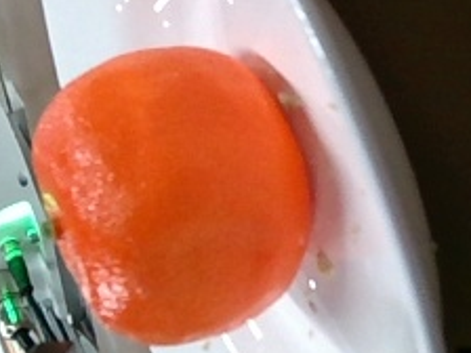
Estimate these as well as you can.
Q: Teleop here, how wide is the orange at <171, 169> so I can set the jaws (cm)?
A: Around 5.8 cm, I'd say.
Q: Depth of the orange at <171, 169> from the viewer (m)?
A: Close to 0.171 m.
